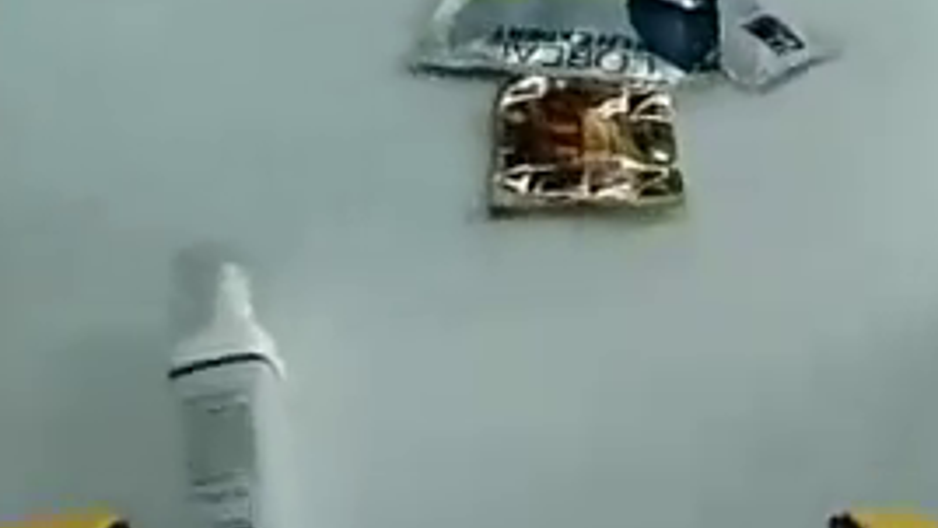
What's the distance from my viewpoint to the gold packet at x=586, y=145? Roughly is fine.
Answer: 10 in.
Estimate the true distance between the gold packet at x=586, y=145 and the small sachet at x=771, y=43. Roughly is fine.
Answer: 4 in.
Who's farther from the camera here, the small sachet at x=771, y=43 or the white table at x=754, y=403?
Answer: The small sachet.
